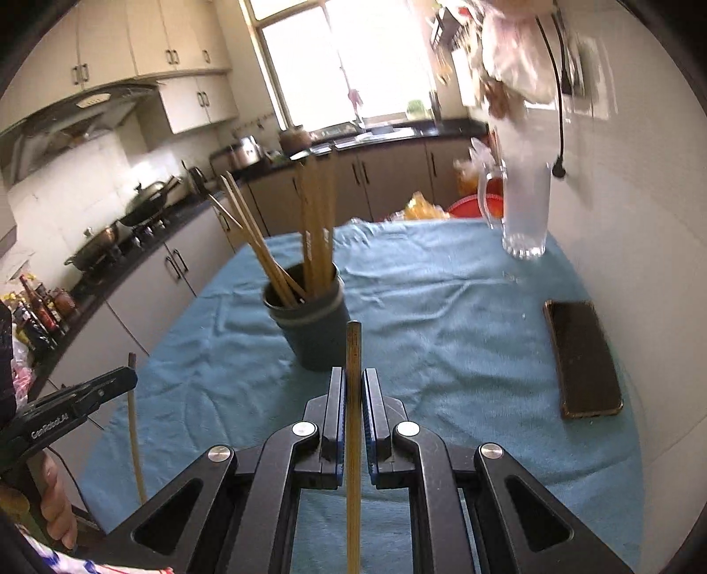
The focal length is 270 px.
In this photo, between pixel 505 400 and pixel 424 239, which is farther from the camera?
pixel 424 239

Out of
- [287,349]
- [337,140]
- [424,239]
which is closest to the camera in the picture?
[287,349]

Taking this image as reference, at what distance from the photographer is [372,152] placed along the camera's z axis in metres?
1.26

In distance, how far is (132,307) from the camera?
0.83m

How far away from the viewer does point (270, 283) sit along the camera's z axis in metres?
0.28

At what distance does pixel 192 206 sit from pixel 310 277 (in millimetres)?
1378

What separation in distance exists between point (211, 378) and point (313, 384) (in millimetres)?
155

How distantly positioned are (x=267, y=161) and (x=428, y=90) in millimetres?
1243

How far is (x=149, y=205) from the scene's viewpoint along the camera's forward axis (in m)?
1.05

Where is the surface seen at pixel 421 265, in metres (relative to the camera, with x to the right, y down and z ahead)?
(0.115, -0.064, 0.417)

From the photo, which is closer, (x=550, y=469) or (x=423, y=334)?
(x=550, y=469)

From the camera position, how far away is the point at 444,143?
3.692 ft

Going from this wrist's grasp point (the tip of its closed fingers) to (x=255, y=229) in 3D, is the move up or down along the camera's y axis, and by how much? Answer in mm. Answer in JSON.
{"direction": "up", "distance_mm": 116}

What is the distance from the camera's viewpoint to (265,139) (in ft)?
5.86

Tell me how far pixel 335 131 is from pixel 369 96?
1.246ft

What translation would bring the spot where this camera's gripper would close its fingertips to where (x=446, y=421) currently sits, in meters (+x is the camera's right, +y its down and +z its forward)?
(0.090, 0.071, 0.094)

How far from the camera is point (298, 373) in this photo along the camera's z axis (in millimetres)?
311

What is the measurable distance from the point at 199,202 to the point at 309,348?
1395 mm

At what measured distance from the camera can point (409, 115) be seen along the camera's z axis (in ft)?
4.96

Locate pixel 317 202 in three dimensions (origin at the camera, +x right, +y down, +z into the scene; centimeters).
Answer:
(-3.3, -10.7, 26.8)

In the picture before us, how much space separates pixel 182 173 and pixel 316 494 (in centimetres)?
213.5

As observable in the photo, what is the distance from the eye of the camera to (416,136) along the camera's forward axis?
115.5 cm

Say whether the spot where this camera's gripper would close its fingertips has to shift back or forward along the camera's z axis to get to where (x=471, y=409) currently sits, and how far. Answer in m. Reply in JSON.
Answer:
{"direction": "forward", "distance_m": 0.096}

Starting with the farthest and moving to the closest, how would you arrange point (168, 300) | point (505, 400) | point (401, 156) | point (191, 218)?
point (401, 156) > point (191, 218) > point (168, 300) > point (505, 400)

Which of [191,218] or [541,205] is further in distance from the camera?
[191,218]

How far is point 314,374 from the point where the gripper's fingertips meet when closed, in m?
0.18

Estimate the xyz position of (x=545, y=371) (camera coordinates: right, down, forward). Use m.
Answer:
(0.207, 0.070, 0.224)
